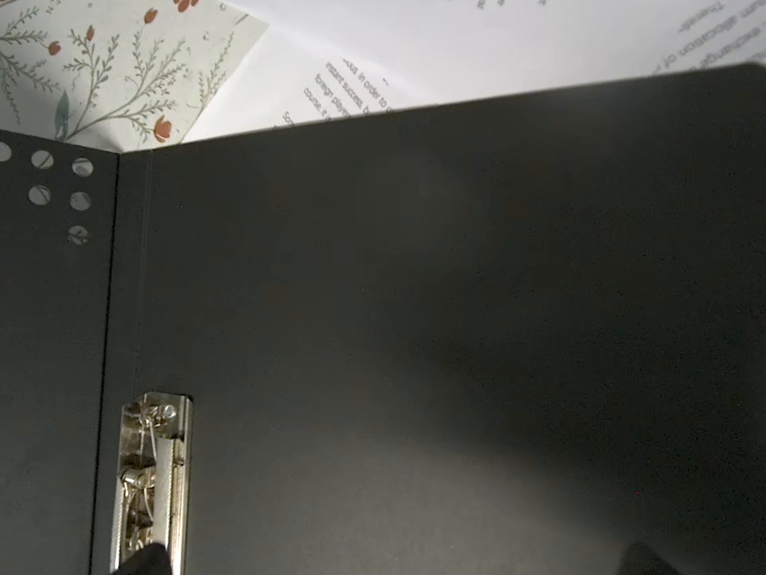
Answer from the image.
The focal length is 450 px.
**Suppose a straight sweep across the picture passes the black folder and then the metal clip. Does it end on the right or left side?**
Left

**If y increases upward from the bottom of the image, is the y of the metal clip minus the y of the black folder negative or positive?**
Negative

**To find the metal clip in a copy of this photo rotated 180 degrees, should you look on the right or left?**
Right

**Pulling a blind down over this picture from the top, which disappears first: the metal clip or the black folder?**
The black folder

